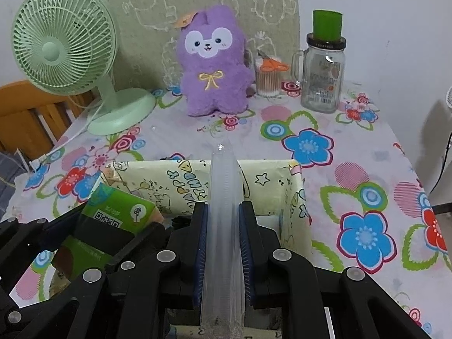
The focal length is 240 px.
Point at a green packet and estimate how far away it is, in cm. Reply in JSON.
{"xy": [112, 216], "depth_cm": 13.2}
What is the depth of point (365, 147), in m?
0.342
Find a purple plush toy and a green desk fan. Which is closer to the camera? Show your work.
Purple plush toy: pixel (216, 79), depth: about 41.8 cm
Green desk fan: pixel (63, 27), depth: about 27.4 cm
Comparison: 27.4 < 41.8
Closer to the camera: green desk fan
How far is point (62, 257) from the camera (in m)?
0.116
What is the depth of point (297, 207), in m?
0.176
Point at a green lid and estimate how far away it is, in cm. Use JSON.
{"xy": [326, 21], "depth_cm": 32.6}
